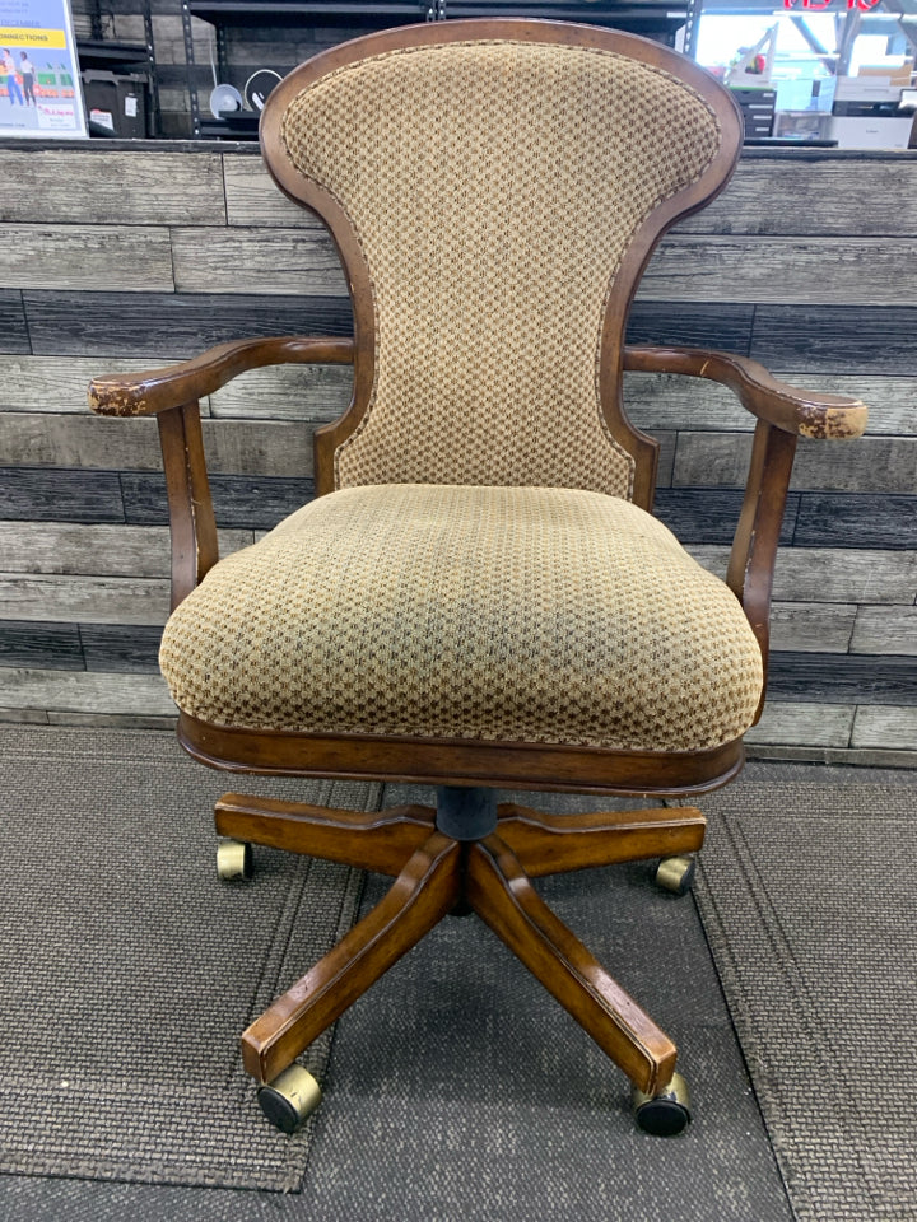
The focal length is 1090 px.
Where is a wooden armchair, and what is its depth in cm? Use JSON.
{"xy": [480, 509], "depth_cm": 104.2}
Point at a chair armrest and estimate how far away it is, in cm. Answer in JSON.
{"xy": [764, 465], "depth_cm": 96.0}
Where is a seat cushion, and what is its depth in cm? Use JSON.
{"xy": [466, 626], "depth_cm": 83.2}
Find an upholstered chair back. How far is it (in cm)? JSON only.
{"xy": [496, 239], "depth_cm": 119.3}
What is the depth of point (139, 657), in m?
1.622
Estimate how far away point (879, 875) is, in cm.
133.4
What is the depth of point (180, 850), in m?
1.354
